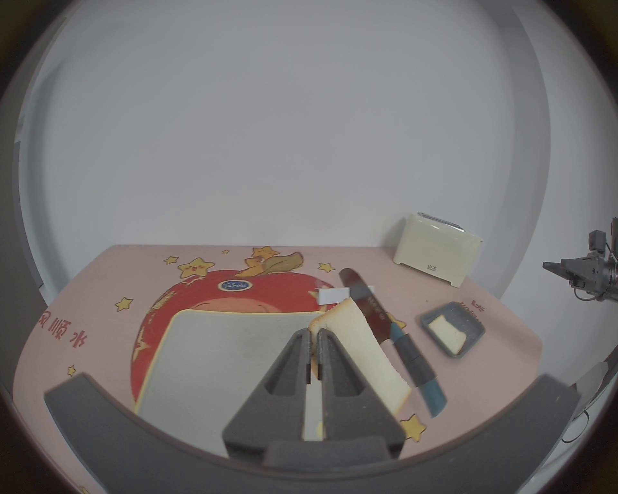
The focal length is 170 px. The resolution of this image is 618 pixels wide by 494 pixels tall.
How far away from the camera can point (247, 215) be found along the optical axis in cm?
41.2

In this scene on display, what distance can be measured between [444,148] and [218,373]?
84.1 centimetres

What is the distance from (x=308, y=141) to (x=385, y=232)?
15.09 inches

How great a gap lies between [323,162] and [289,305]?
1.133 feet

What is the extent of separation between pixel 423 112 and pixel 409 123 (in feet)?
0.275

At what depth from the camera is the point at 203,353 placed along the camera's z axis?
16.6 centimetres

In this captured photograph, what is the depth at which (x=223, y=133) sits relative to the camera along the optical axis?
1.025 ft

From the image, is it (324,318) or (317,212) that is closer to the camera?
(324,318)

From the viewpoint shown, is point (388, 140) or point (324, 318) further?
point (388, 140)

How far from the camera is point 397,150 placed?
0.428m

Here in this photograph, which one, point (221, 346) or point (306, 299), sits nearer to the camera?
point (221, 346)

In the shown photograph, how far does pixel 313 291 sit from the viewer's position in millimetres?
318

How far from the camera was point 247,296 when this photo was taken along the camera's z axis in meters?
0.280

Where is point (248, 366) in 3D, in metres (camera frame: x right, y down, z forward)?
(-0.073, 0.145, 0.168)

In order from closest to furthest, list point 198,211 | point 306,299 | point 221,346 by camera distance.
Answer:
point 221,346
point 306,299
point 198,211

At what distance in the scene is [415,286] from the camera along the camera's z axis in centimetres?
36.9

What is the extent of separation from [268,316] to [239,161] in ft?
1.114

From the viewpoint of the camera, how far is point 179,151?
0.986 feet

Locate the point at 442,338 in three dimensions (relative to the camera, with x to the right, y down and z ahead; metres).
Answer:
(0.228, 0.158, 0.216)

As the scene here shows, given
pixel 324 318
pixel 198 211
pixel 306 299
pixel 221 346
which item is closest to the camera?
pixel 324 318

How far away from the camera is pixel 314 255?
1.465 feet

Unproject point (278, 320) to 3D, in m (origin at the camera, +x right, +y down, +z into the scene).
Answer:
(-0.045, 0.114, 0.242)

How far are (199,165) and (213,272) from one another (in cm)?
25.1
